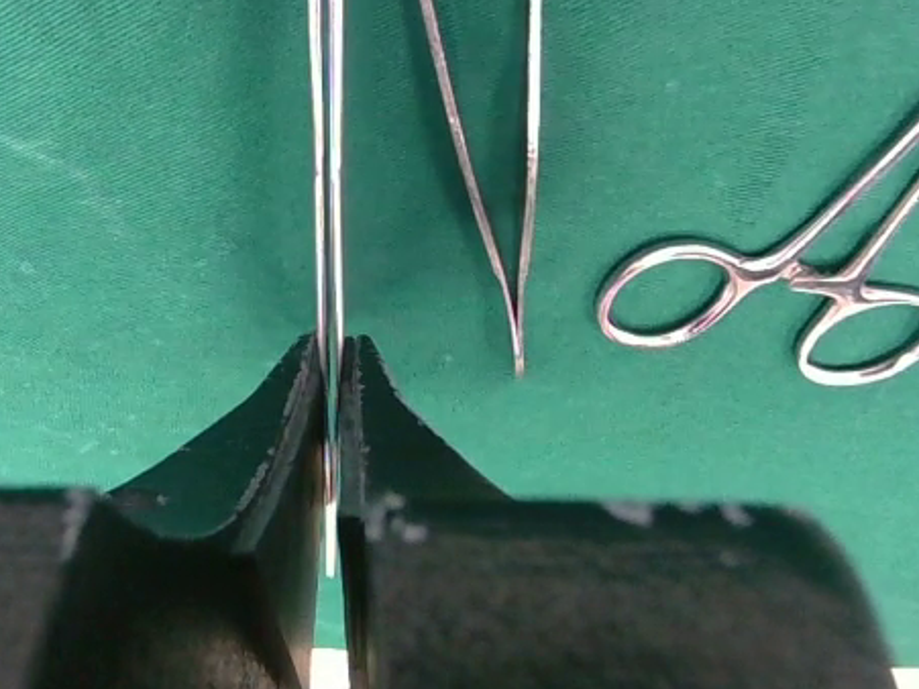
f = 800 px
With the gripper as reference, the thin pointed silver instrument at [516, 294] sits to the right.
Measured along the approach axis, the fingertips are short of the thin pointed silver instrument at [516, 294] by 0.8 centimetres.
